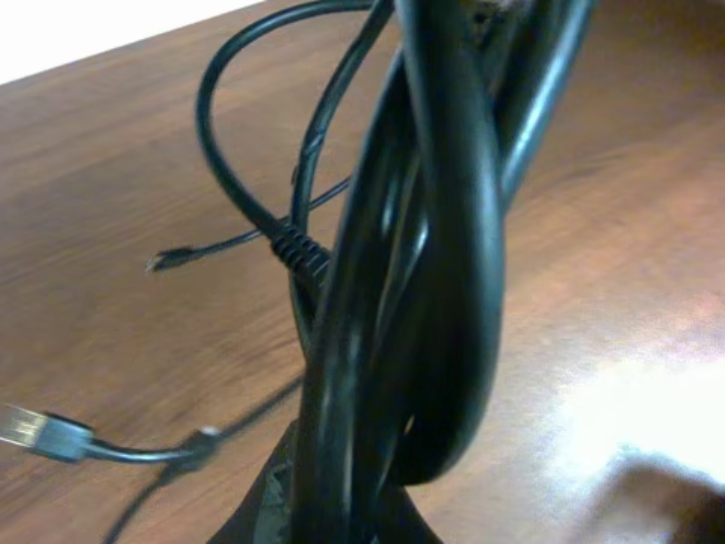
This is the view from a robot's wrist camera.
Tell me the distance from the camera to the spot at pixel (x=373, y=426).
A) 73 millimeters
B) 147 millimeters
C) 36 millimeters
A)
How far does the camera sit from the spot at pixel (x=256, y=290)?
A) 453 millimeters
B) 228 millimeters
A)
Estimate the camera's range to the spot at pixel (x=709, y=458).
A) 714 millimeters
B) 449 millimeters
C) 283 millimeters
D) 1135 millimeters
B)
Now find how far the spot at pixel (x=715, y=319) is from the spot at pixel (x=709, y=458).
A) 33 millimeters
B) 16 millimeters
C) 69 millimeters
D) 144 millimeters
D)
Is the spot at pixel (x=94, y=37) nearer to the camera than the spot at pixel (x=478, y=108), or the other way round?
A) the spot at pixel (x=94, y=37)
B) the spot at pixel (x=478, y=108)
B)
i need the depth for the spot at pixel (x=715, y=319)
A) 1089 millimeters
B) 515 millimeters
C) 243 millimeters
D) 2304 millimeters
B)
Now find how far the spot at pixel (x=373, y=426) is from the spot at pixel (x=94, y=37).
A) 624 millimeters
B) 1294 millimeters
A)
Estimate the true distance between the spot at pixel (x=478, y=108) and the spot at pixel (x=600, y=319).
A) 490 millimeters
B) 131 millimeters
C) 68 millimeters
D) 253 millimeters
A)
